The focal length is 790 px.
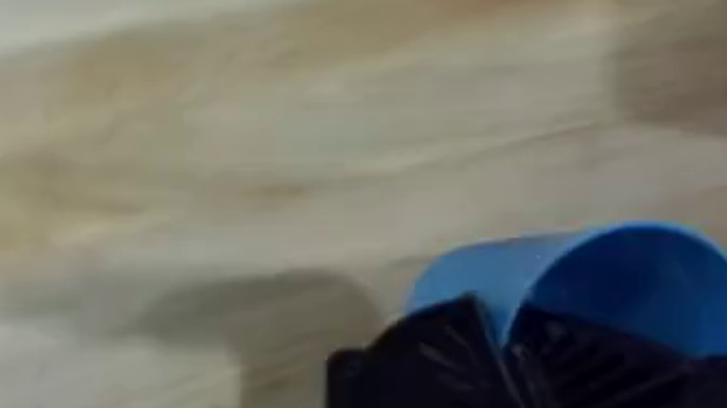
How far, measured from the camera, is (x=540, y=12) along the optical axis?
1.381 ft

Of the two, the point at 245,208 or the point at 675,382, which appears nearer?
the point at 675,382

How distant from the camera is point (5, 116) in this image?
35.2cm

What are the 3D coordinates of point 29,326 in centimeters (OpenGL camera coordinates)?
(-14.5, -5.3, -33.3)

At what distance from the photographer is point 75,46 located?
36.6 centimetres

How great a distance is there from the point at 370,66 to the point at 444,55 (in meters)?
0.038

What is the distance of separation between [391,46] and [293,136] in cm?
6.8

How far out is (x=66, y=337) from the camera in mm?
335

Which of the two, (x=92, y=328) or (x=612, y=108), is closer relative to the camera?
(x=92, y=328)

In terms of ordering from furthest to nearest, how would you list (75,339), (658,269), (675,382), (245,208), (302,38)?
(302,38)
(245,208)
(75,339)
(658,269)
(675,382)

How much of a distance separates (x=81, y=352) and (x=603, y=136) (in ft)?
0.896

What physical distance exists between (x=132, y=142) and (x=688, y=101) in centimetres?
28.2

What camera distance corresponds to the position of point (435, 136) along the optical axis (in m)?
0.394

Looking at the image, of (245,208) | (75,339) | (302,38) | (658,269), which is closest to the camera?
(658,269)

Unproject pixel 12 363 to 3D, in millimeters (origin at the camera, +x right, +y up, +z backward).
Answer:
(-151, -68, -328)

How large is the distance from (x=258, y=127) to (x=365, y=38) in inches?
2.77

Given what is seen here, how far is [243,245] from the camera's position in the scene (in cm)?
36.1

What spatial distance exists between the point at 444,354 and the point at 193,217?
8.37 inches

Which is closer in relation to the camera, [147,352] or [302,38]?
[147,352]

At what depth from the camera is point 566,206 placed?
0.400m

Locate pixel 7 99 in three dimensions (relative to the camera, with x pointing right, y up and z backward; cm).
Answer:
(-16.1, 4.7, -35.4)

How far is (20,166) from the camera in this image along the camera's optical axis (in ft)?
1.144

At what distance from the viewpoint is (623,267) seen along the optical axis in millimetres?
214
